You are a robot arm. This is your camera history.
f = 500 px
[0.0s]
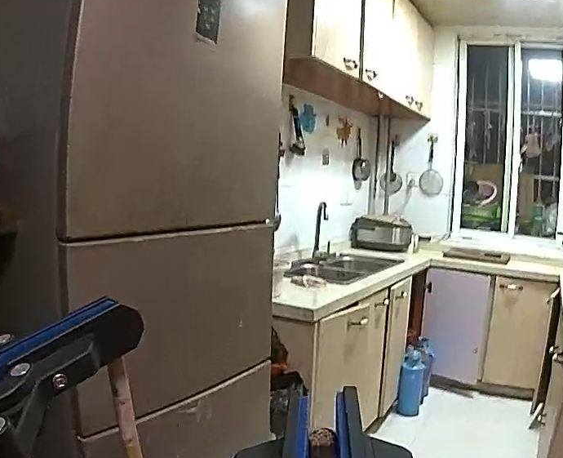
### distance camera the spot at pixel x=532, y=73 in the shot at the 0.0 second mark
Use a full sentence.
Along the camera's viewing axis, the spot at pixel x=532, y=73 in the shot at the 0.0 second mark is 298 centimetres out.

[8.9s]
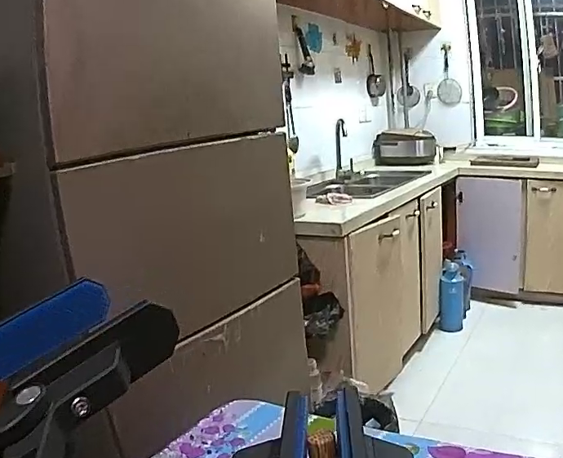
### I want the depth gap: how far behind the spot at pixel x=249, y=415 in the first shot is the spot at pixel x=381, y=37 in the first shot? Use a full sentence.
From the camera, the spot at pixel x=381, y=37 in the first shot is more distant than the spot at pixel x=249, y=415 in the first shot by 114 centimetres.

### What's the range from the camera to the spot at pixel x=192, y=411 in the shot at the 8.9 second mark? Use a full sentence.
The scene depth at the spot at pixel x=192, y=411 in the shot at the 8.9 second mark is 92 centimetres.

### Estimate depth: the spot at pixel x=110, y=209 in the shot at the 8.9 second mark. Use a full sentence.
The spot at pixel x=110, y=209 in the shot at the 8.9 second mark lies at roughly 78 centimetres from the camera.

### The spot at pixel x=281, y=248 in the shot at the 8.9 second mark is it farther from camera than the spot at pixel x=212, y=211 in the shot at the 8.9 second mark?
yes

